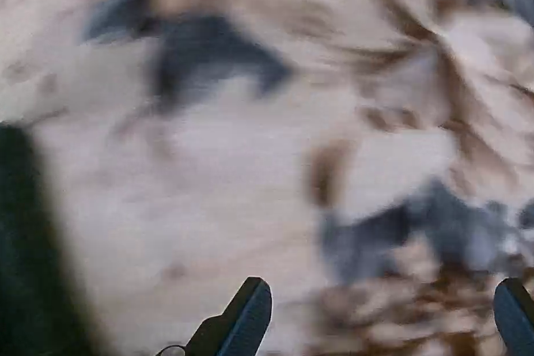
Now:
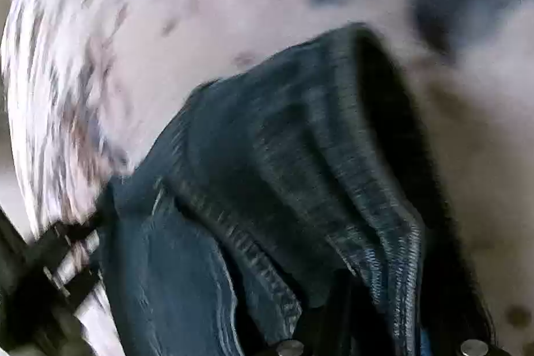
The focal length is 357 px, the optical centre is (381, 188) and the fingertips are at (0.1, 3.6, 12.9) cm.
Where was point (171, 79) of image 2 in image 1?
out of view
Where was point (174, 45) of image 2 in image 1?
out of view
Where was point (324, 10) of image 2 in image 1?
[84, 48]
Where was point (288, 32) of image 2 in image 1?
[52, 58]
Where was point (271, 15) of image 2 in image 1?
[48, 37]
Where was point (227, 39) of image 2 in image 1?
[10, 47]
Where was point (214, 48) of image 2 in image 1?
out of view
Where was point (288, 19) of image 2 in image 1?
[58, 47]
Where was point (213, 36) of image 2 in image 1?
[2, 40]
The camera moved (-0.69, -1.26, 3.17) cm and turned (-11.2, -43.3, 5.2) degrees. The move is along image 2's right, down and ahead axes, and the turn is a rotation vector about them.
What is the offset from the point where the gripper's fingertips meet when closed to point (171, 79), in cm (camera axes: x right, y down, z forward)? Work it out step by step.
Same point in image 1: out of view, so can't triangulate
Estimated depth: about 20.6 cm
Right of the camera: about -14.4 cm
Down from the camera: about -7.5 cm
From the fingertips = (right, down, depth) - fingertips = (-14.4, -7.5, 20.6) - (0.1, 3.6, 12.9) = (-14.5, -11.1, 7.7) cm
Would the fingertips close on that exact spot? no
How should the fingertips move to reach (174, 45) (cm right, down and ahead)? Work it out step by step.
Same point in image 1: out of view, so can't triangulate
Estimated depth: about 20.0 cm
Right of the camera: about -14.1 cm
Down from the camera: about -9.8 cm
From the fingertips = (right, down, depth) - fingertips = (-14.1, -9.8, 20.0) - (0.1, 3.6, 12.9) = (-14.2, -13.4, 7.1) cm
Would the fingertips close on that exact spot? no
